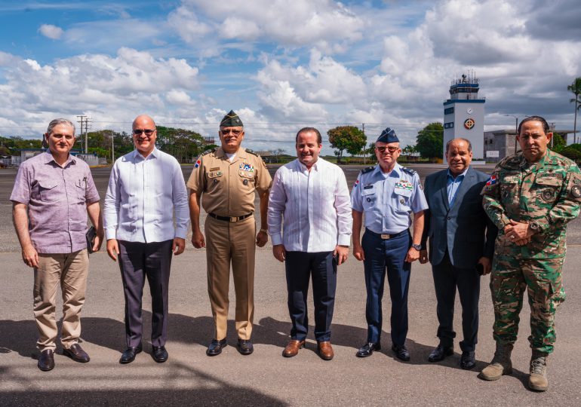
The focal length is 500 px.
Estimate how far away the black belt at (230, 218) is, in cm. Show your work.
Opposite edges: (207, 215), (253, 214)
Physical size ≈ 39.3 cm
Size in the image = √((253 − 207)² + (215 − 214)²) = 46 px
Distance from the camera = focal length × physical size / size in the image = 500 × 39.3 / 46 = 427.2 cm
